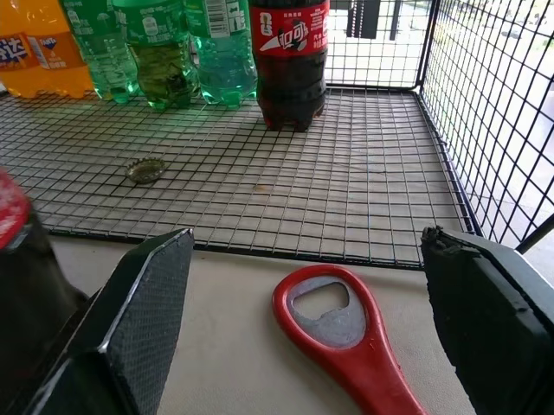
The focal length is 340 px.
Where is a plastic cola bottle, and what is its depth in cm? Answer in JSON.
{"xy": [290, 52], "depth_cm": 25.5}
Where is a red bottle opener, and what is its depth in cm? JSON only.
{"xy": [347, 334], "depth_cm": 14.7}
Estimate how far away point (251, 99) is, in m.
0.354
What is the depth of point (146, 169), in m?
0.256
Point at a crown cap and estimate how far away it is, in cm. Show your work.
Pixel: (146, 169)
Edge pixels: (125, 171), (164, 171)
Size in pixels = 164 - 125 = 39 px
Physical size ≈ 2.9 cm
Depth = focal length · physical size / size in pixels = 340 · 2.9 / 39 = 25.3 cm
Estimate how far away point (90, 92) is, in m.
0.392
